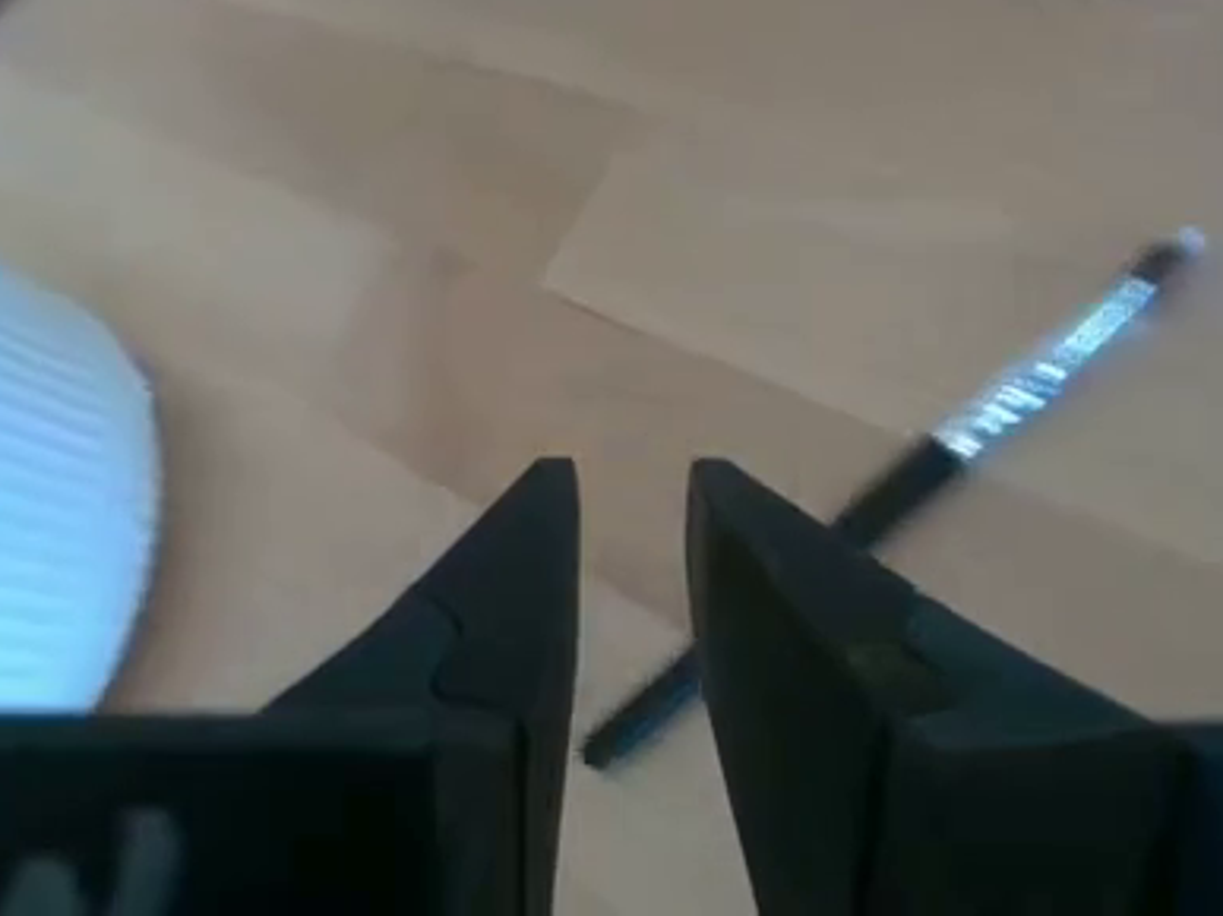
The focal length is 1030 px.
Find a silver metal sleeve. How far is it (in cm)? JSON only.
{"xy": [1022, 393], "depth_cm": 18.0}
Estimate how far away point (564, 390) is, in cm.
22.3
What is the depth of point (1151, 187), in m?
0.183
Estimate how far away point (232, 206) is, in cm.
29.5
